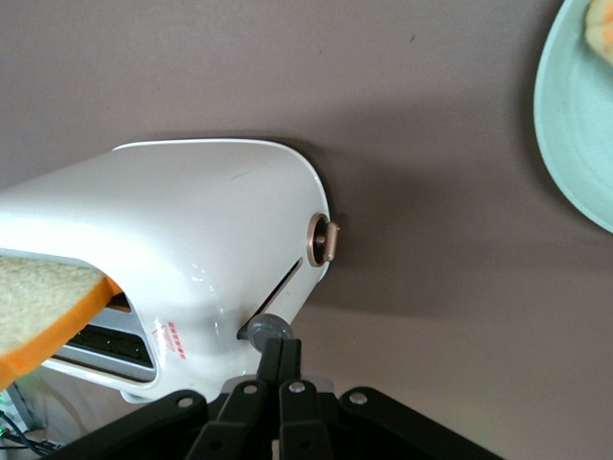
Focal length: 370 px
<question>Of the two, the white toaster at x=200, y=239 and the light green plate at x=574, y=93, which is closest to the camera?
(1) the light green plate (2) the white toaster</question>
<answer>(2)</answer>
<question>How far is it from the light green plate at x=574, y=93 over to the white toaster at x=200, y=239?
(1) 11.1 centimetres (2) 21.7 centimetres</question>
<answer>(2)</answer>
